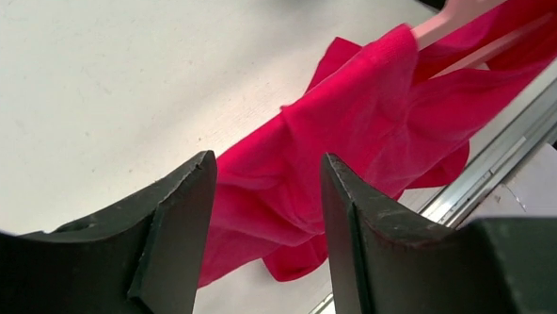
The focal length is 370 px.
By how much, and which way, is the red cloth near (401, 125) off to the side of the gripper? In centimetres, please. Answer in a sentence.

For the fingers to line up with the red cloth, the hand should shift 8.1 centimetres right.

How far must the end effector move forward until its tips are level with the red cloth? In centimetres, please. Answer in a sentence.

Only counting the approach direction, the red cloth is forward of the fingertip plane by 6.2 centimetres.

